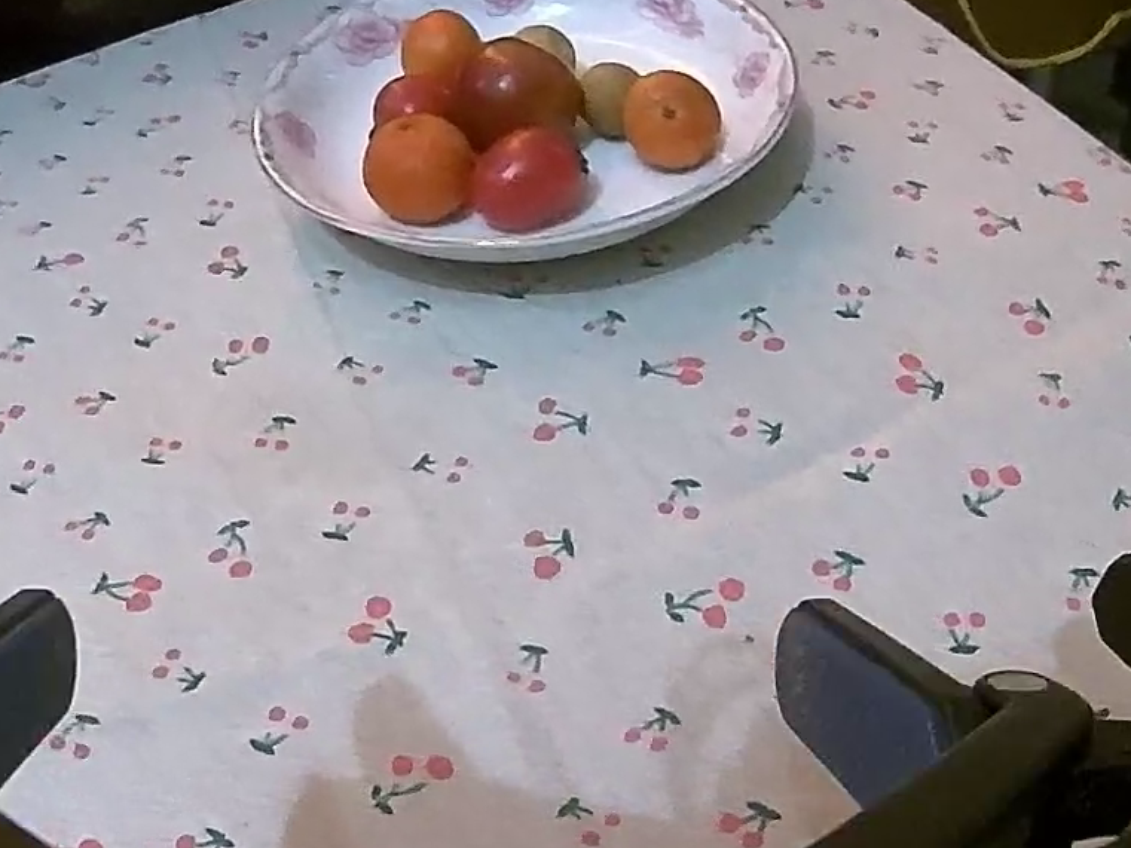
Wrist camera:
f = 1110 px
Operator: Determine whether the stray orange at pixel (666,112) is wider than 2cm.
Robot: Yes.
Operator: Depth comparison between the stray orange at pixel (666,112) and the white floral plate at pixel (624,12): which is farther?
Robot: The white floral plate.
